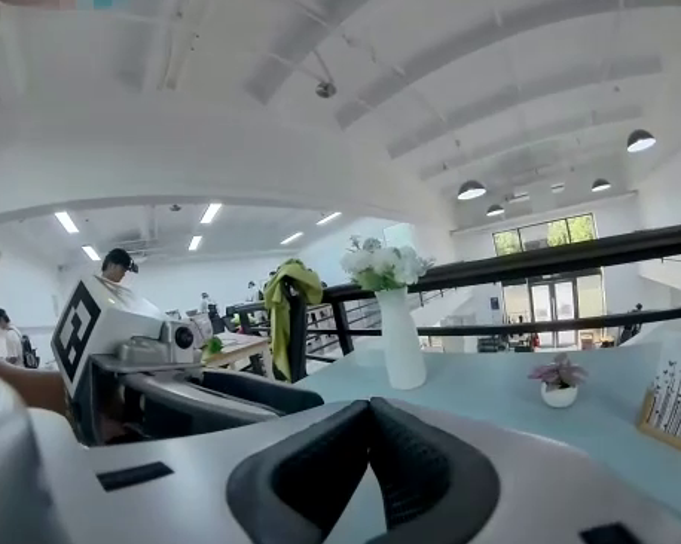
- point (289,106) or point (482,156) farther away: Point (482,156).
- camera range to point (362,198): 13.5 ft.
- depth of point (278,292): 3.4 ft.
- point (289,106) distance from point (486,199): 17.5 ft.
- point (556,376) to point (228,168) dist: 10.5 ft.
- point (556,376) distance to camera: 0.8 ft.
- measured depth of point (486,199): 17.2 ft.
